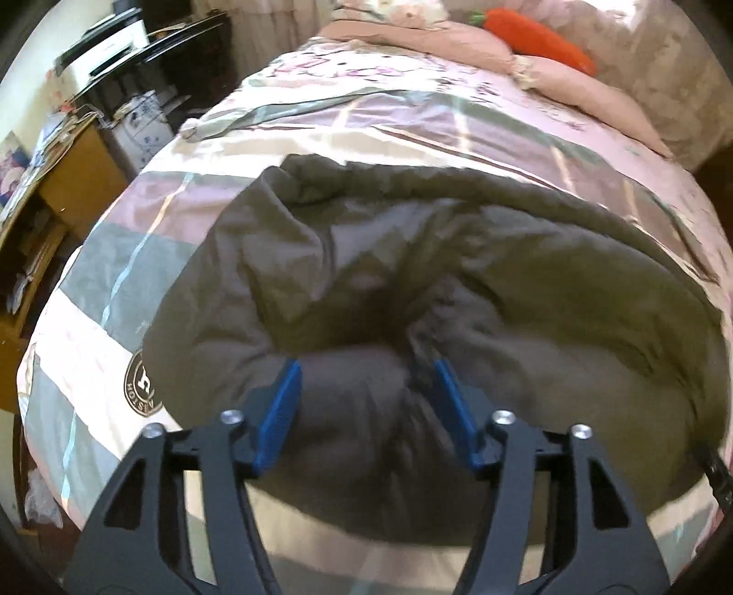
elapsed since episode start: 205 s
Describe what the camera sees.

A two-finger gripper with blue pads is over a bed with a striped cover, where a dark, crumpled piece of fabric is spread out, with pillows at the far end and furniture off to the left.

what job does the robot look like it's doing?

Looks like it's handling a dark piece of fabric on a bed, maybe to fold or spread it.

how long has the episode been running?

205 s

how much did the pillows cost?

Can't tell from the photo.

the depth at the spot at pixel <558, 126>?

47.0 centimeters

